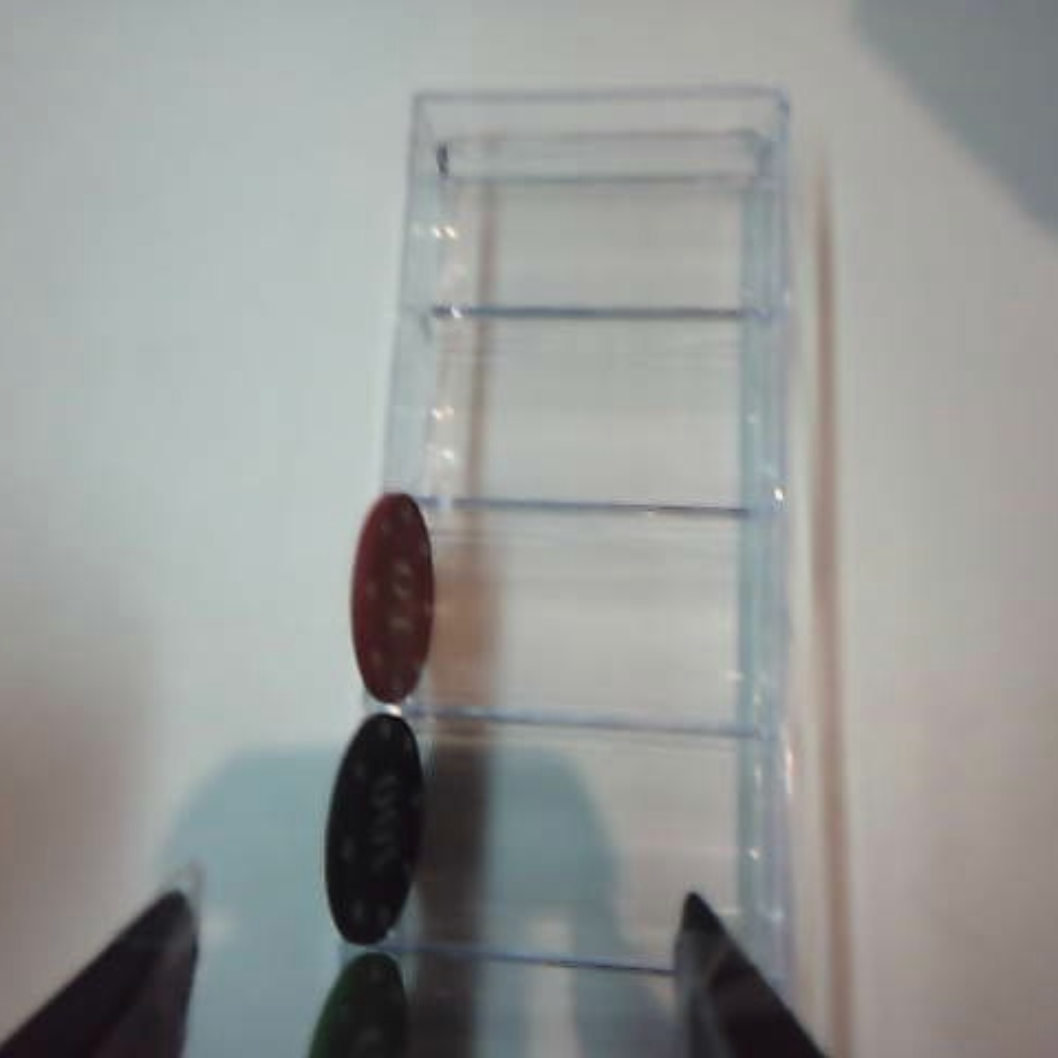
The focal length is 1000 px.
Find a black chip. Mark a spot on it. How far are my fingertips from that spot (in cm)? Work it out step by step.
Where the fingertips would meet: pixel (427, 932), depth ≈ 9.5 cm
Black chip: pixel (375, 825), depth ≈ 17.1 cm
Ahead = object depth - fingertip depth = 17.1 - 9.5 = 7.6 cm
Right of the fingertips ≈ -1.6 cm
Down from the fingertips ≈ 1.2 cm
Total distance = √(ahead² + right² + down²) = √(7.6² + (-1.6)² + 1.2²) = 7.9 cm
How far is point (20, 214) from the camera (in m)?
0.24
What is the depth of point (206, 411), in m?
0.22
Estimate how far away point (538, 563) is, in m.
0.20
